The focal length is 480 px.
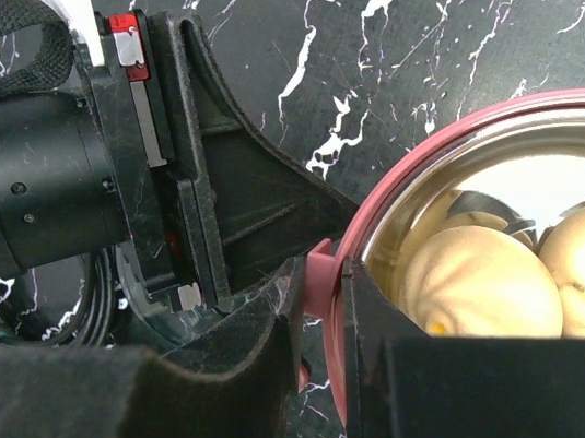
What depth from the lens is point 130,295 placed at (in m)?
0.369

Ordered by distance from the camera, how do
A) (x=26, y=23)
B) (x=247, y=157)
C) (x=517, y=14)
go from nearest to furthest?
(x=26, y=23), (x=247, y=157), (x=517, y=14)

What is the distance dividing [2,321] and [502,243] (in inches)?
17.05

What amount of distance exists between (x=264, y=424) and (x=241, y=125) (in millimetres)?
120

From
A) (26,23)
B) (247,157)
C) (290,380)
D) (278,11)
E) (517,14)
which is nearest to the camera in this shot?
(290,380)

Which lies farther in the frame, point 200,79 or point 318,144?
point 318,144

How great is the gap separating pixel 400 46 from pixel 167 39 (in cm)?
17.8

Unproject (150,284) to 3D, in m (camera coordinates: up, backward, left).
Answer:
(-0.021, -0.161, 0.046)

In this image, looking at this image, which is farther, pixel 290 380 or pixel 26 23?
pixel 26 23

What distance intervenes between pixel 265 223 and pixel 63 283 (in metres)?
0.278

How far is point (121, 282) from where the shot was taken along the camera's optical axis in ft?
1.196

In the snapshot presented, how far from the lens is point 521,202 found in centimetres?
15.8

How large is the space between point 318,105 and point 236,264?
0.154m

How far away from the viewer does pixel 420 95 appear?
11.10 inches

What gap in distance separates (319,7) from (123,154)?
20.2 centimetres

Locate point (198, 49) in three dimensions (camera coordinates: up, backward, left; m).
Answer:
(0.054, -0.153, 0.029)

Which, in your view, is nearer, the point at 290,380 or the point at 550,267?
the point at 290,380

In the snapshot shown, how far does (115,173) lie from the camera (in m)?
0.148

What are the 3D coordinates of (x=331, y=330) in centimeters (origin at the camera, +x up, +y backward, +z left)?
(-3.3, -14.1, -1.2)

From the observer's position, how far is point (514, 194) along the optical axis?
0.157 m

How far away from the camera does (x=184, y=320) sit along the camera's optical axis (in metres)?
0.365

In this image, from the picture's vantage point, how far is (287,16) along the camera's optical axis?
1.008ft

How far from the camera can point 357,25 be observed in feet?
0.955
